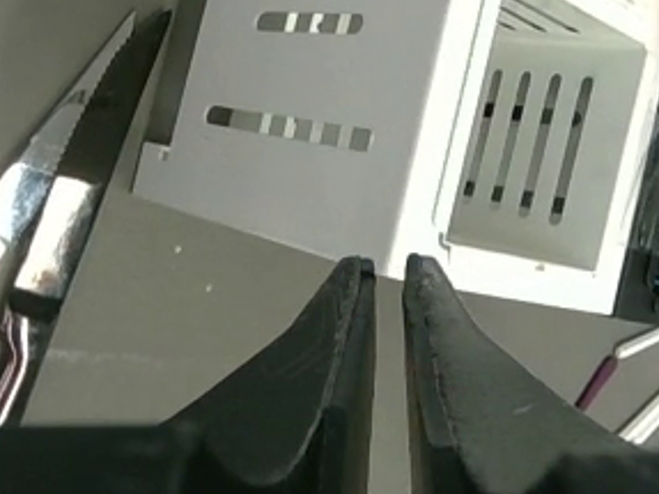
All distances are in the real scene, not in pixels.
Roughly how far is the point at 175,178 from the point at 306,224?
0.231 feet

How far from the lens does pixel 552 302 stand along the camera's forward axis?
0.264 meters

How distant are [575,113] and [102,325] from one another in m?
0.177

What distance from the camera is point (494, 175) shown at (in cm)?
31.3

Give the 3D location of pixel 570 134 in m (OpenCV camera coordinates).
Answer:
(0.080, -0.037, 0.291)

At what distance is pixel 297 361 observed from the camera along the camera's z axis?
10.0 cm

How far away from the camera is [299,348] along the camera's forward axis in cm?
10.4

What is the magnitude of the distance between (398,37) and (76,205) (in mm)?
132

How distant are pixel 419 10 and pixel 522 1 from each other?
0.051 meters

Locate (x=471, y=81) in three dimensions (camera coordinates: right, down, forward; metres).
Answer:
(0.036, -0.042, 0.223)

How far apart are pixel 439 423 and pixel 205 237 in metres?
0.263

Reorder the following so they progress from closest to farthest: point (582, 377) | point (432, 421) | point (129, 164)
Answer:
point (432, 421)
point (129, 164)
point (582, 377)

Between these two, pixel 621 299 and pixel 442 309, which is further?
pixel 621 299

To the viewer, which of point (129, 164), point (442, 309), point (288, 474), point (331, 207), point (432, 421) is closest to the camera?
point (288, 474)

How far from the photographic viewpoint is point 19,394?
0.300m

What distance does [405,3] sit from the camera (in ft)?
0.745

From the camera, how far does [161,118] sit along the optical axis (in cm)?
31.7

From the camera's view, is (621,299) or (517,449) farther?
(621,299)

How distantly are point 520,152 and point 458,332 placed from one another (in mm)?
209

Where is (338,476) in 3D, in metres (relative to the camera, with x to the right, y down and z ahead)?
(0.001, 0.022, 0.087)

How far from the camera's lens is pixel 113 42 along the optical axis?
0.979 ft

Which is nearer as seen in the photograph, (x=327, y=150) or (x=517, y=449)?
(x=517, y=449)

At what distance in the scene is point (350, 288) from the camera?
0.414 ft
